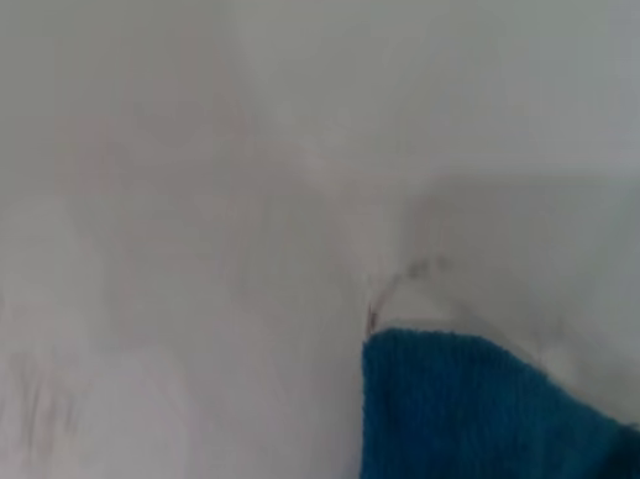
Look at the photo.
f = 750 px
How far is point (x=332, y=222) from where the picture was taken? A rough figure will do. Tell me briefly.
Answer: Close to 24 cm.
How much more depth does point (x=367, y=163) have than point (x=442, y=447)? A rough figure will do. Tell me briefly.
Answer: 3 cm more distance.
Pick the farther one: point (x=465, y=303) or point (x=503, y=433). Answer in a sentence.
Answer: Point (x=465, y=303), it's more distant.
